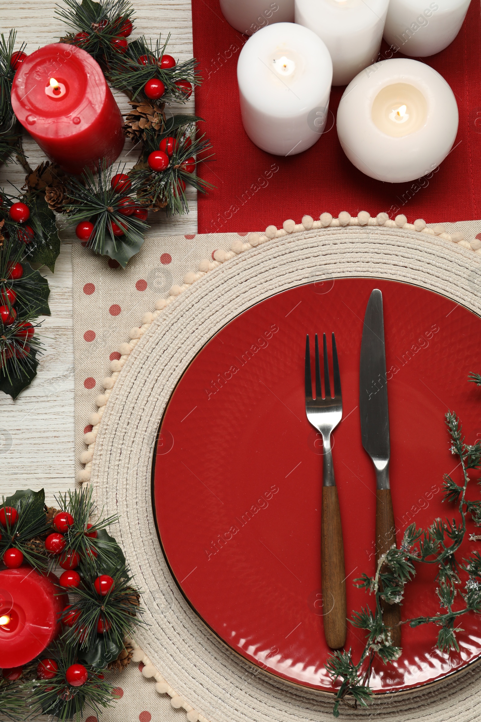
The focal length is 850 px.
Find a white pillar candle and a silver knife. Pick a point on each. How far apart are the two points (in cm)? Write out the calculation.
White pillar candle: pixel (285, 87), depth ≈ 52.9 cm
Silver knife: pixel (379, 435), depth ≈ 53.8 cm
Difference in the image plane ≈ 22.4 cm
Depth difference = 53.8 − 52.9 = 0.9 cm
Distance = √(difference in the image plane² + depth difference²) = √(22.4² + 0.9²) = 22.4 cm
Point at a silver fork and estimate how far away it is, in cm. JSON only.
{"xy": [331, 509], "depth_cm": 52.8}
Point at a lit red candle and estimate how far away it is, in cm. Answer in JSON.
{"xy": [68, 107], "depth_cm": 53.0}
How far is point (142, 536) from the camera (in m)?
0.551
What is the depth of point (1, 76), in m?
0.556
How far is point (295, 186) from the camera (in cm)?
59.1
